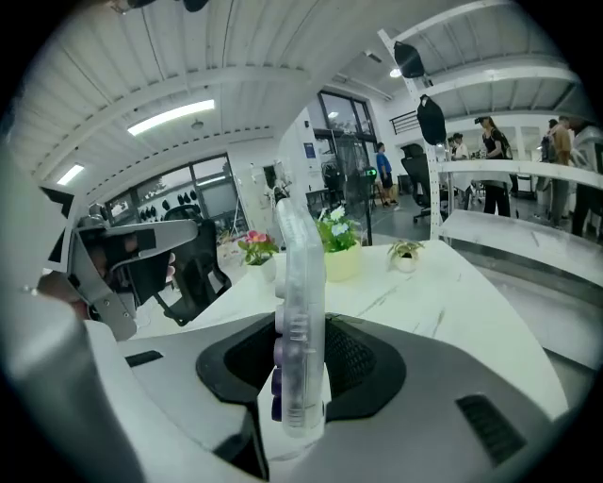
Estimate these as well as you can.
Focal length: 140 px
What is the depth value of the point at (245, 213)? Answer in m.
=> 2.919 m.
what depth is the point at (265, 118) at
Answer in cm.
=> 244.1 cm.
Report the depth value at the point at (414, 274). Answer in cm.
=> 28.2 cm.
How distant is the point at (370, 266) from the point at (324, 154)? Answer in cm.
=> 476.5 cm.
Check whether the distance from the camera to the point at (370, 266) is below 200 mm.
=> No.
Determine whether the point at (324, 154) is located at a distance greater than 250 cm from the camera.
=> Yes.
